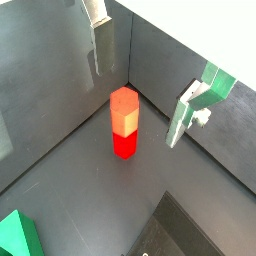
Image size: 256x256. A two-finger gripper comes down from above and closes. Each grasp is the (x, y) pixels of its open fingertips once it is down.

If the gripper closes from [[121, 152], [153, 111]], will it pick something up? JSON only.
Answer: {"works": false, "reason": "slips"}

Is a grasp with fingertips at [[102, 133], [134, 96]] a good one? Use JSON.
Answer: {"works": true}

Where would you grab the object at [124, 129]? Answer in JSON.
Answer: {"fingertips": [[105, 116], [143, 116]]}

